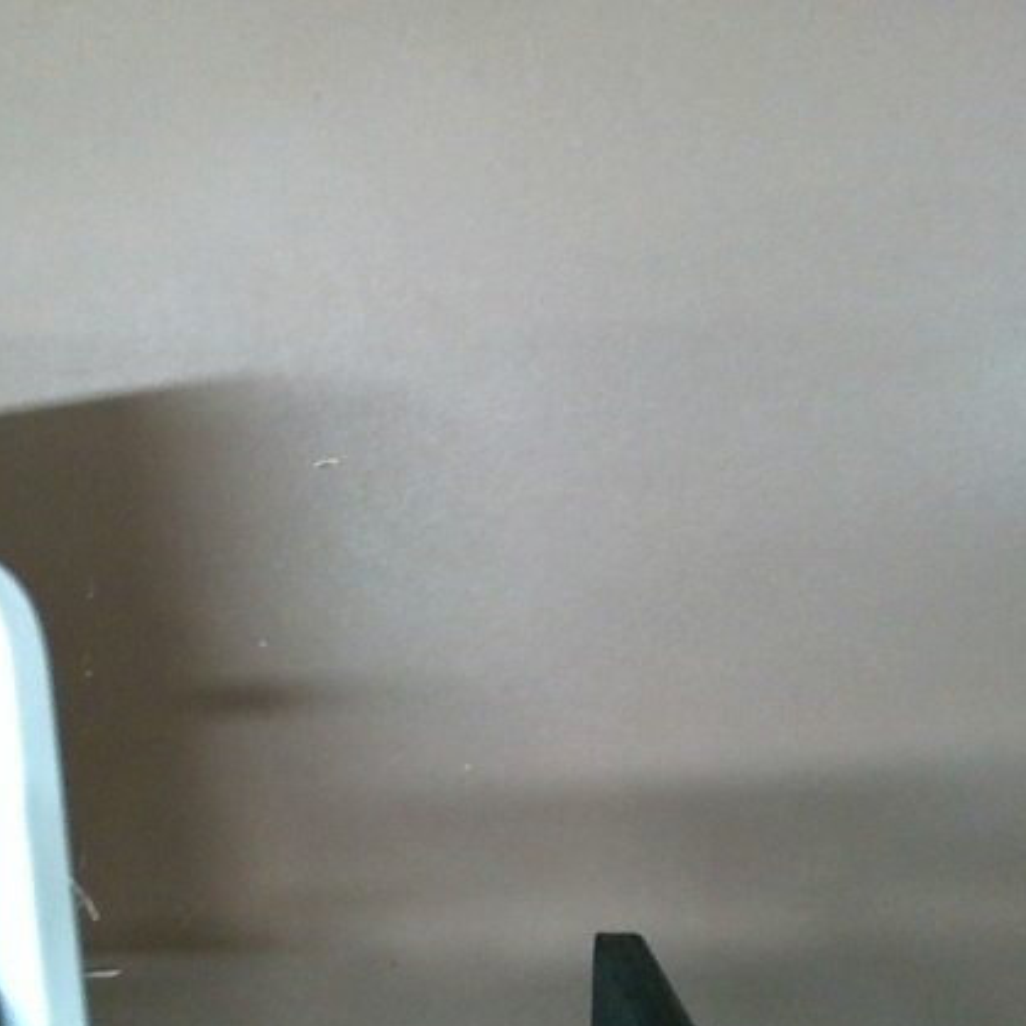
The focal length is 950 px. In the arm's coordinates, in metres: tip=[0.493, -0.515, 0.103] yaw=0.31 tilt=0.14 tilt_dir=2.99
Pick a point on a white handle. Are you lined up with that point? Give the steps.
White handle: at (1, 806)
Where the gripper would land: (388, 802)
Offset right in the image ≈ -0.036 m
Offset up in the image ≈ 0.036 m
Image right, in the arm's axes = (cos(yaw), sin(yaw)) = (cos(0.31), sin(0.31)) = (0.952, 0.305)
Image up, in the arm's axes = (-sin(yaw), cos(yaw)) = (-0.305, 0.952)
Move = offset right × image right + offset up × image up = -0.036 × (0.952, 0.305) + 0.036 × (-0.305, 0.952) = (-0.045, 0.023) m
New position = tip + move = (0.493, -0.515) + (-0.045, 0.023) = (0.448, -0.492) m
Length of the move = √((-0.045)² + 0.023²) = 0.051 m
Lined up (within 0.02 m)? 0.051 ≥ 0.02, so no
